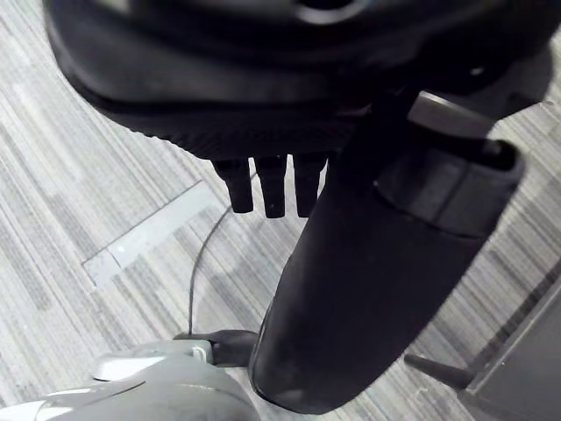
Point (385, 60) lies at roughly 1.7 in from the camera.
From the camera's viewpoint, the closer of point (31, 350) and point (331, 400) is point (331, 400).
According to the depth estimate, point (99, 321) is 22.2 in from the camera.
